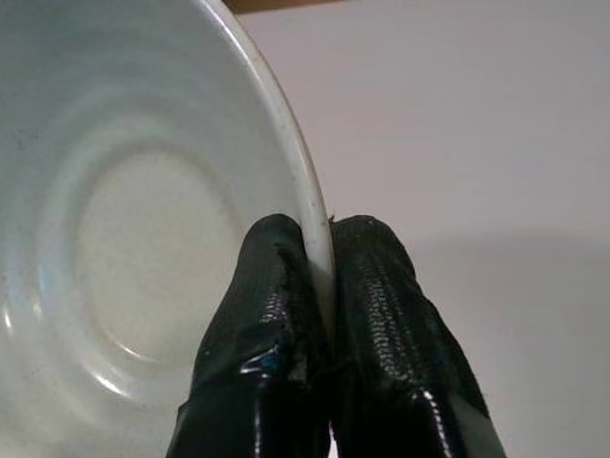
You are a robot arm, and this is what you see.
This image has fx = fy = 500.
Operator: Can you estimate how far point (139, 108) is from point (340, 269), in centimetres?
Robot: Roughly 8.2 centimetres.
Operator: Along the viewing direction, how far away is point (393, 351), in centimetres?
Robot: It's roughly 6.3 centimetres from the lens.
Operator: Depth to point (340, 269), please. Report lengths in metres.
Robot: Somewhere near 0.077 metres.
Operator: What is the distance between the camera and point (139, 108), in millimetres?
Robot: Around 130 millimetres.
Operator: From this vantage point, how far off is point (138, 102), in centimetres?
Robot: It's roughly 12.9 centimetres from the lens.
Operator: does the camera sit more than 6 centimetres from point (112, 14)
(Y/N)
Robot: Y
